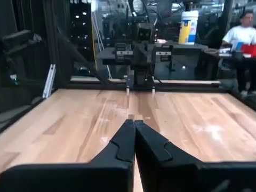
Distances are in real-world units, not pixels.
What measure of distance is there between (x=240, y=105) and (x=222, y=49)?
2.207 m

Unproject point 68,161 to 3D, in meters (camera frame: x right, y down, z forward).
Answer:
(-0.120, 0.132, 0.340)

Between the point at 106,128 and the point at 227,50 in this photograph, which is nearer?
the point at 106,128

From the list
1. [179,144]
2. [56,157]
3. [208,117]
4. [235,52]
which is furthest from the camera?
[235,52]

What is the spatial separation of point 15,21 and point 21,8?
0.197 meters

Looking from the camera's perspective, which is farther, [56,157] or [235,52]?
[235,52]

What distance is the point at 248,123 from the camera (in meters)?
0.503

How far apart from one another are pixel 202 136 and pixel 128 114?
0.218 metres

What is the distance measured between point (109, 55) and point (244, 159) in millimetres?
1144

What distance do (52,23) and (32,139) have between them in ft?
1.616

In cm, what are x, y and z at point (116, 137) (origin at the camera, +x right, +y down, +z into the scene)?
(-0.6, 1.9, 7.8)

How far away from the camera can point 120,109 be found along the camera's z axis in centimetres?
57.3

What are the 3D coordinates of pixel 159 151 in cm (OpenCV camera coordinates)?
(1.2, 2.1, 6.6)

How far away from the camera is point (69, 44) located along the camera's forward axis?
2.432 feet

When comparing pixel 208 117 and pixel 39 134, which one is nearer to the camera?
pixel 39 134

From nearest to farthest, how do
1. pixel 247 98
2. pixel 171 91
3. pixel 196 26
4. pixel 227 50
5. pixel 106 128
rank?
1. pixel 106 128
2. pixel 247 98
3. pixel 171 91
4. pixel 196 26
5. pixel 227 50

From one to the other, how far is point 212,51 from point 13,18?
2679 millimetres

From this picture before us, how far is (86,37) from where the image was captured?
3372 mm

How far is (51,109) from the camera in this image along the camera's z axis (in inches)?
22.08

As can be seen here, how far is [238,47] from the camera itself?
2.306 metres

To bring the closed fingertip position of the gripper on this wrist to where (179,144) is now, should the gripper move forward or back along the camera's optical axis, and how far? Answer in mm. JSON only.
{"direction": "forward", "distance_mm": 297}

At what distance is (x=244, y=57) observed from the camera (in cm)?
213.6

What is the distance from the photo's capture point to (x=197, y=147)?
394 mm

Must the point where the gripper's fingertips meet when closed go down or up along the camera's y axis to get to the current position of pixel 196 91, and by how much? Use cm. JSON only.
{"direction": "up", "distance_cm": 3.8}

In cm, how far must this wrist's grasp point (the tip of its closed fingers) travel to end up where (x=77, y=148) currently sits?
31.2

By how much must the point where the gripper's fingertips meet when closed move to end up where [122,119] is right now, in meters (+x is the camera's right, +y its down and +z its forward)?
(-0.023, 0.051, 0.401)

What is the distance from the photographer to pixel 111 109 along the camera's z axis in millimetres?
572
